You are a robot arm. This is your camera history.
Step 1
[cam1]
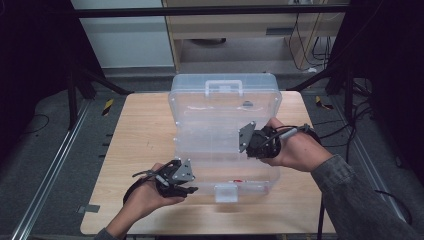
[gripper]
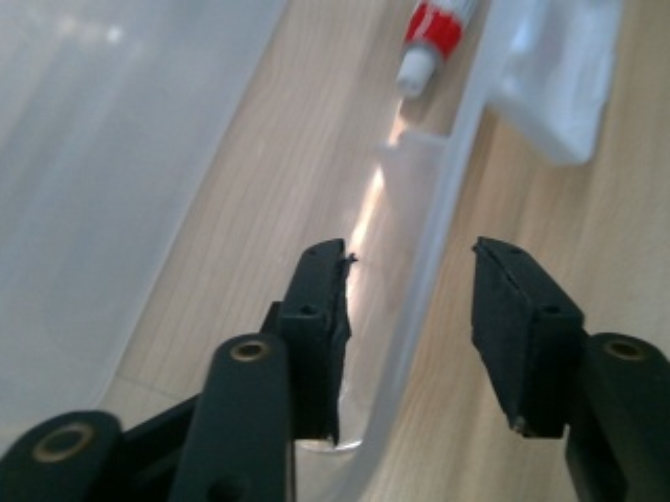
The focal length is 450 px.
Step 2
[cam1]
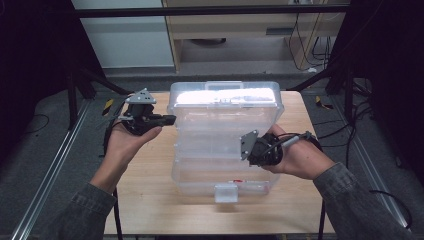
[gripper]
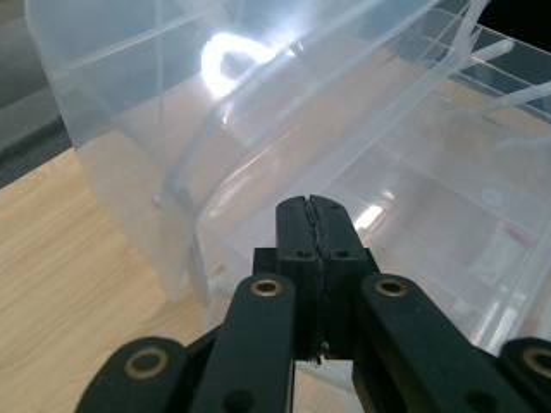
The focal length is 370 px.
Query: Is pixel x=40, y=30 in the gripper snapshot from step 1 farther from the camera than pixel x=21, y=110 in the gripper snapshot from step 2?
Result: no
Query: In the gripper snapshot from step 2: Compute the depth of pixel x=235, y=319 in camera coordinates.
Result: 65mm
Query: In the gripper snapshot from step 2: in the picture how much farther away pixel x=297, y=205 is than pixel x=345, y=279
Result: 38mm
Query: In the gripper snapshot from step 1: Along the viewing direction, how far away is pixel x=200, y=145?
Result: 233mm
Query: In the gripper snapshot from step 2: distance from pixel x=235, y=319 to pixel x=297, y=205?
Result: 59mm
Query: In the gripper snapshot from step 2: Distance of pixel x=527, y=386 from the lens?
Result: 53mm
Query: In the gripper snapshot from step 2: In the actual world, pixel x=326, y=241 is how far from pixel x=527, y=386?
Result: 45mm
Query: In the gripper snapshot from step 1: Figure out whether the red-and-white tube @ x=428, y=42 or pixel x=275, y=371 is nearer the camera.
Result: pixel x=275, y=371
